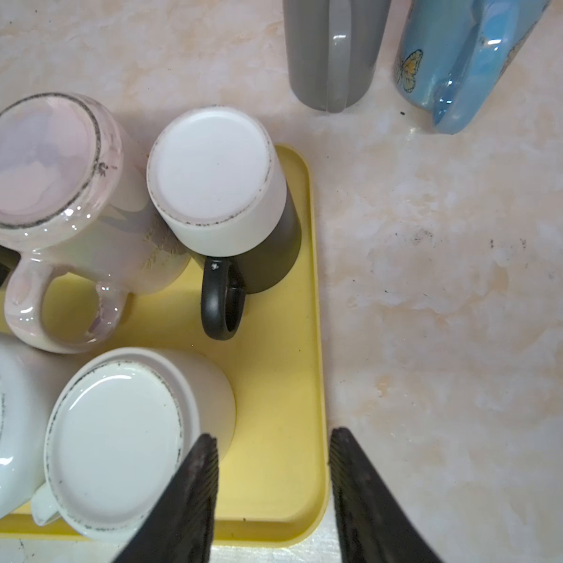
Reading the picture like a line of English text, which of the handle near (34, 274) or the matte mug near (218, 190) would you reach first? Answer: the handle
Drag the handle near (34, 274) horizontally toward the nearest side edge of the frame. Which of its sides is at the back, right or left? Answer: right
Which way, right or left in the camera view, would the matte mug near (218, 190) need to slide to close the horizontal gap with the white mug near (58, 200)? Answer: left
From the wrist camera's view, on which side of the gripper, right or left, could another object sit without sharing the white mug near (58, 200)'s side? Answer: right
